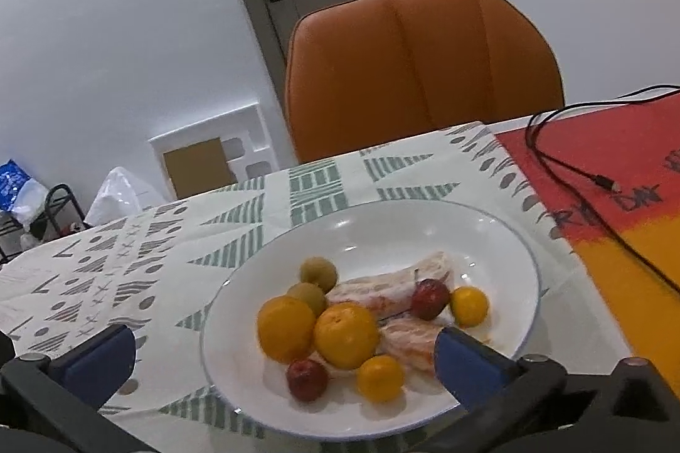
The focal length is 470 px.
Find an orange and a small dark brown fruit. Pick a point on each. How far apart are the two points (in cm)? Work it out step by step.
Orange: pixel (347, 335), depth ≈ 25.6 cm
Small dark brown fruit: pixel (308, 378), depth ≈ 25.2 cm
Difference in the image plane ≈ 3.2 cm
Depth difference = 25.6 - 25.2 = 0.4 cm
Straight-line distance = √(difference in the image plane² + depth difference²) = √(3.2² + 0.4²) = 3.2 cm
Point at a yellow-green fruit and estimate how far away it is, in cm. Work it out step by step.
Location: (318, 271)
Opposite edges: (301, 264), (337, 281)
Apparent span = √((337 - 301)² + (281 - 264)²) = 40 px
True span ≈ 2.8 cm
Distance from the camera = focal length · true span / apparent span = 470 · 2.8 / 40 = 32.9 cm
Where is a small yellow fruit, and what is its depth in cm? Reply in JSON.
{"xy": [468, 305], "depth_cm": 25.3}
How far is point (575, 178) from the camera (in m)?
0.363
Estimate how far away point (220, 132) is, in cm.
178.9
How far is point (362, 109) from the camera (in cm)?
74.7
